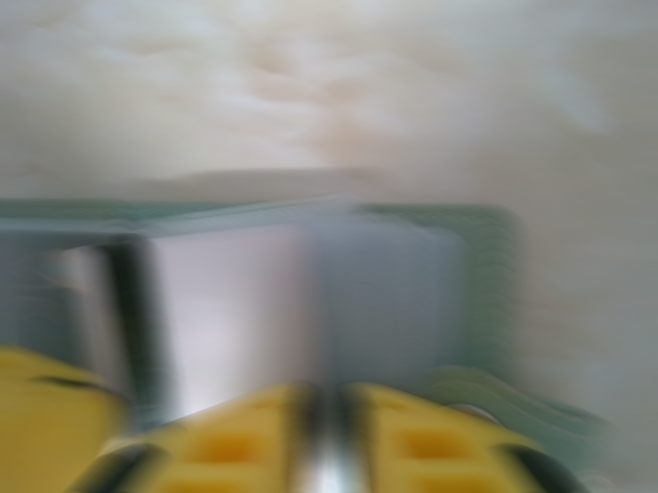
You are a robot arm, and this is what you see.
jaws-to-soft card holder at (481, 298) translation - right: 0.032 m, up: 0.025 m and forward: 0.005 m
